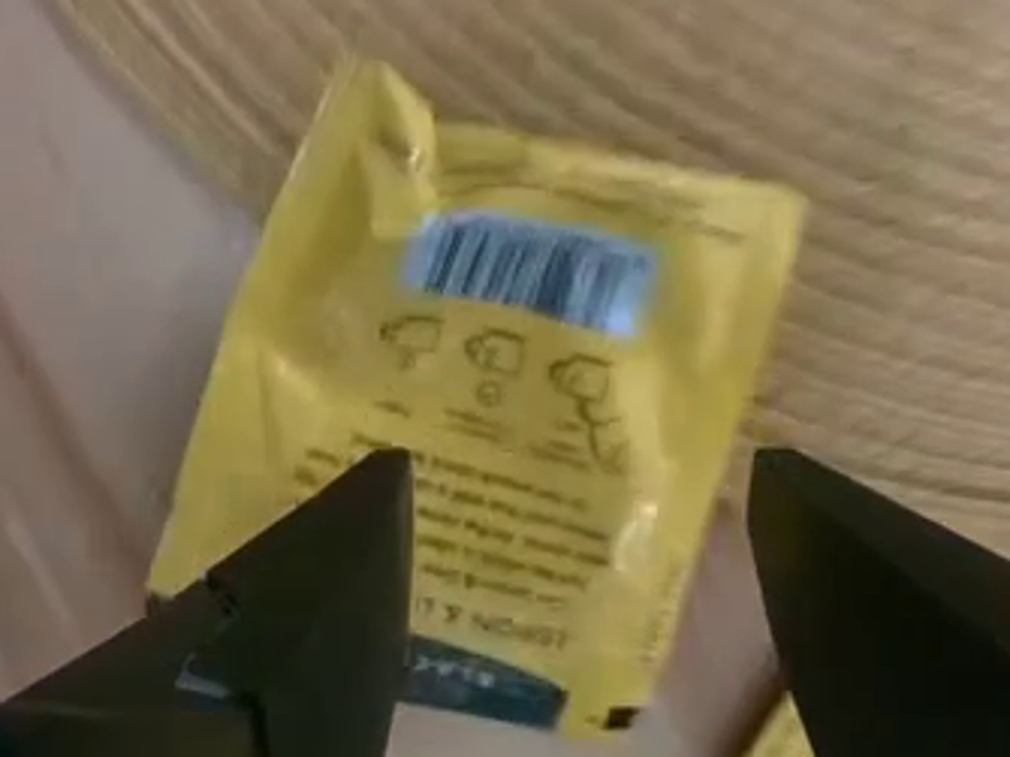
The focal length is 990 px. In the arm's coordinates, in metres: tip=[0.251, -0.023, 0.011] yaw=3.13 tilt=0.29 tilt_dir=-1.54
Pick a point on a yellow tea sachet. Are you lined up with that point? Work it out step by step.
Yellow tea sachet: pixel (498, 402)
Where the gripper would land: (593, 479)
Offset right in the image ~ -0.011 m
Offset up in the image ~ 0.009 m
Image right, in the arm's axes = (cos(yaw), sin(yaw)) = (cos(3.13), sin(3.13)) = (-1.000, 0.012)
Image up, in the arm's axes = (-sin(yaw), cos(yaw)) = (-0.012, -1.000)
Move = offset right * image right + offset up * image up = -0.011 * (-1.000, 0.012) + 0.009 * (-0.012, -1.000) = (0.011, -0.009) m
Goal = tip + move = (0.251, -0.023) + (0.011, -0.009) = (0.262, -0.032) m
Length of the move = sqrt(0.011**2 + (-0.009)**2) = 0.014 m
Lined up (within 0.02 m)? 0.014 < 0.02, so yes
